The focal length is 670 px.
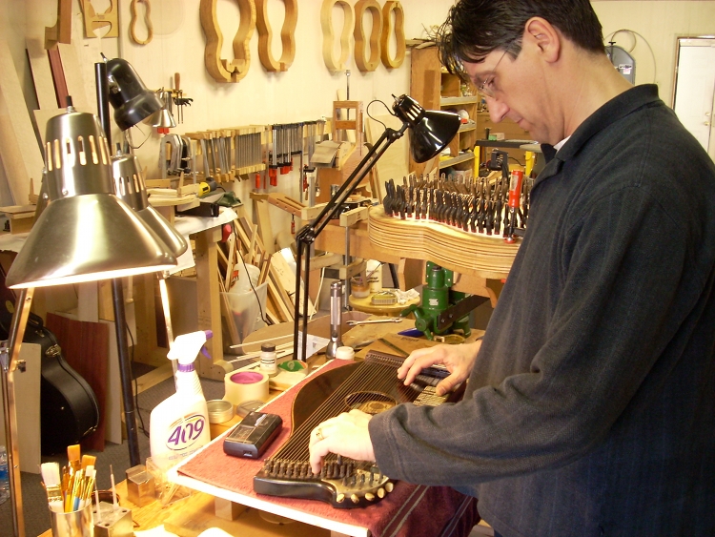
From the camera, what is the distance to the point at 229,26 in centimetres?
453

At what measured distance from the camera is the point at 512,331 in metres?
1.14

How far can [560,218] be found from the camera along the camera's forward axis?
958 mm

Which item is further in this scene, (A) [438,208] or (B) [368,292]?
(B) [368,292]

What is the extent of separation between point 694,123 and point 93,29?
23.6 feet

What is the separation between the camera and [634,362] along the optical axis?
849mm

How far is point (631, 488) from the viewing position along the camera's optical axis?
0.98m

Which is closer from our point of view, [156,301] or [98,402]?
[98,402]

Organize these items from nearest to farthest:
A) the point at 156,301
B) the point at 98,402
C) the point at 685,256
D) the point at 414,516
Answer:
the point at 685,256, the point at 414,516, the point at 98,402, the point at 156,301

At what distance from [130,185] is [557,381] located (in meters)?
0.70

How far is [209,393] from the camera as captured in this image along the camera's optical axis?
12.2 ft

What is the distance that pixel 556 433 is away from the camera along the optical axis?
2.89 ft

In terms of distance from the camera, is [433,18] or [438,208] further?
[433,18]

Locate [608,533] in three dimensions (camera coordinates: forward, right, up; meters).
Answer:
(1.01, 0.38, -0.40)

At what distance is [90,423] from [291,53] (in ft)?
10.0

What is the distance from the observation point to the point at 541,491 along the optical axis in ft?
3.50

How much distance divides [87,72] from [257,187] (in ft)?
5.12

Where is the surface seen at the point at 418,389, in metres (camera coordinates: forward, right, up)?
(1.47, 0.13, -0.26)

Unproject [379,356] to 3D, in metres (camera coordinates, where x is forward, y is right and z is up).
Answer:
(1.67, 0.06, -0.22)

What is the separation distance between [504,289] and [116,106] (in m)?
1.03

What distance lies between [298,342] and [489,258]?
0.73 m

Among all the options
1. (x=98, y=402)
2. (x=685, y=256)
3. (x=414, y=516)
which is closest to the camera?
(x=685, y=256)

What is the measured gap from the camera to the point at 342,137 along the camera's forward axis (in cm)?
568
